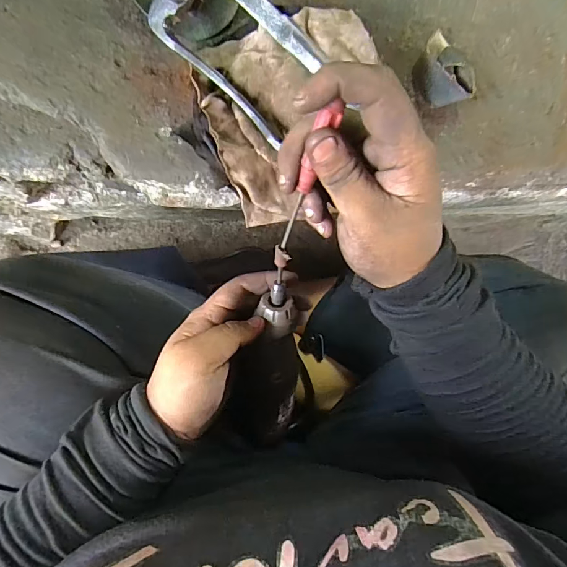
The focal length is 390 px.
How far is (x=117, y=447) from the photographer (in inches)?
9.52

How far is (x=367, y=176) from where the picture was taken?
190 millimetres

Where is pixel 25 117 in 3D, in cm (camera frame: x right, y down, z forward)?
(-19.9, -12.8, 30.4)

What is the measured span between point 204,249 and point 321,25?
308 millimetres

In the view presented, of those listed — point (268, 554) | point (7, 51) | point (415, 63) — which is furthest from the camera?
point (415, 63)

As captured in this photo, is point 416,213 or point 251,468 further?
point 251,468

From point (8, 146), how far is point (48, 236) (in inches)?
8.68

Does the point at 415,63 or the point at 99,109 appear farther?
the point at 415,63

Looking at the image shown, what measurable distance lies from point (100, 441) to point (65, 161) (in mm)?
218

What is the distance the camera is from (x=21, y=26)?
0.30m

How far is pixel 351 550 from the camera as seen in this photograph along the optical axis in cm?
16.9

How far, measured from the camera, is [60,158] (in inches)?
12.32

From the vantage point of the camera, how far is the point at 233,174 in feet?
1.03

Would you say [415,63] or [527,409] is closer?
[527,409]

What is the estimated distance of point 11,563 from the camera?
0.21 metres

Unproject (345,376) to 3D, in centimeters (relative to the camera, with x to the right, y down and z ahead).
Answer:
(7.0, 10.4, 44.5)

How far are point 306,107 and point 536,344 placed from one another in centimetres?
31.5

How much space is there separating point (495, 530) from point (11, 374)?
28.7 centimetres

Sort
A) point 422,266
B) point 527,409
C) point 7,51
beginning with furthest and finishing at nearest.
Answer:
point 7,51 > point 527,409 > point 422,266

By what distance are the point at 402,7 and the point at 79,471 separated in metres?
0.44

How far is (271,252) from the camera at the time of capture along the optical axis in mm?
551

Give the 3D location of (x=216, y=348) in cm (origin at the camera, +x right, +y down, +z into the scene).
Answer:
(-4.3, 4.2, 25.1)

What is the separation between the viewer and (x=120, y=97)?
30.7cm
